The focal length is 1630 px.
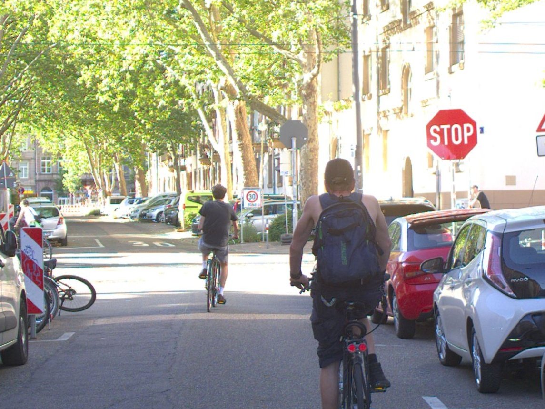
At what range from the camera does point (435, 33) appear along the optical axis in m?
56.3

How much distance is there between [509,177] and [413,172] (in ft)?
35.4

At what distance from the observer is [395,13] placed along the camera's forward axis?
62677 mm

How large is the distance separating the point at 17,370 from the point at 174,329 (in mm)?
4278

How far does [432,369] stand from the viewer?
50.4 feet

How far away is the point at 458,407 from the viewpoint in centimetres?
1241

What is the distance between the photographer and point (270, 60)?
206 ft

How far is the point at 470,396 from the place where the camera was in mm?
13195

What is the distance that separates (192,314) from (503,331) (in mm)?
10022

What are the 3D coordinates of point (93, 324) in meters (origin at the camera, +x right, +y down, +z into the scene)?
(-2.36, 1.57, 21.51)

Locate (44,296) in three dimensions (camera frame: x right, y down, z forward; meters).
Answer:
(-2.61, 1.05, 18.67)

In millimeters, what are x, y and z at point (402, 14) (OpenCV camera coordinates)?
(4914, -7138, 61627)

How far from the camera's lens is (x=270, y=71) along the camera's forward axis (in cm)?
6270

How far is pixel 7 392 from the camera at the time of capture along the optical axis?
532 inches

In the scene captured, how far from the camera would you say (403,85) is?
201ft

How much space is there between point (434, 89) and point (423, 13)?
158 inches

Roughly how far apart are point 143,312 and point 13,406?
1074 cm

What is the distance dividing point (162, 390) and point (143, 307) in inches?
440
